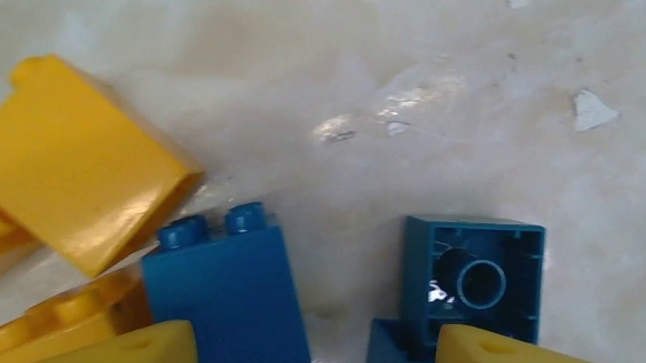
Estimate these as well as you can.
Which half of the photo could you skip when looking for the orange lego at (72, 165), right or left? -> Right.
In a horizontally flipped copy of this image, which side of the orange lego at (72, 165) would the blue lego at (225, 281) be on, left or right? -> Left.
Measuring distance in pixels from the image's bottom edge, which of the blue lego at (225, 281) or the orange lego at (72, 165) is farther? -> The orange lego.
